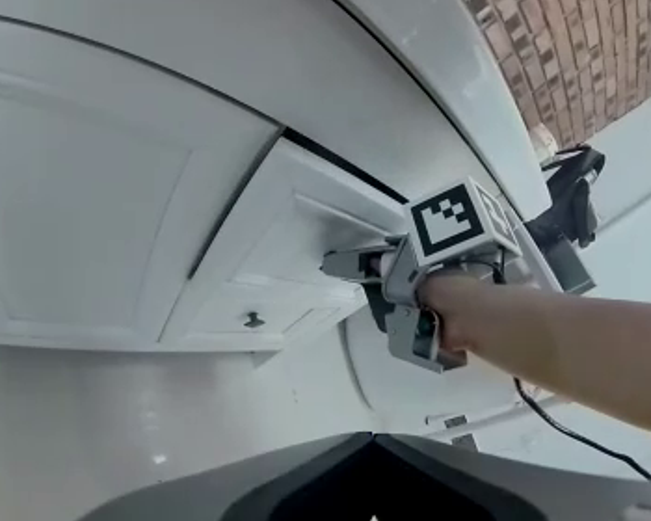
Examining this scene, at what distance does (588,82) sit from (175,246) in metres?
1.437

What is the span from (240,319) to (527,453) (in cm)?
129.6

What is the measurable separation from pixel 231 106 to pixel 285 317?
15.57 inches

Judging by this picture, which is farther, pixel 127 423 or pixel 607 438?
pixel 607 438

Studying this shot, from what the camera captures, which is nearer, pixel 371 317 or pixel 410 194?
pixel 410 194

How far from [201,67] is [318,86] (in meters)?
0.083

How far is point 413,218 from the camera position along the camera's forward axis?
226 mm

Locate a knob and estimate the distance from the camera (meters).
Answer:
(253, 319), 0.479 meters

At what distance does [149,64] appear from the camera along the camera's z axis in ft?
0.509

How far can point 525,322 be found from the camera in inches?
6.30

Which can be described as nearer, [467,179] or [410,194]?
[467,179]

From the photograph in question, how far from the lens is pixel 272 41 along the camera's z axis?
16.5 cm

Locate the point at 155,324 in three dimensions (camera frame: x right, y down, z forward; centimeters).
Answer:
(-27.3, 9.6, 41.5)

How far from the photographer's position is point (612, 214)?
2.851ft

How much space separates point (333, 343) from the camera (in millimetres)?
1022

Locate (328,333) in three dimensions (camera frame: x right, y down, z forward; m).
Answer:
(0.007, 0.276, 1.033)

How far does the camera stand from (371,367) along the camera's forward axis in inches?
37.00

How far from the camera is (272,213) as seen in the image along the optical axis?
0.291 metres
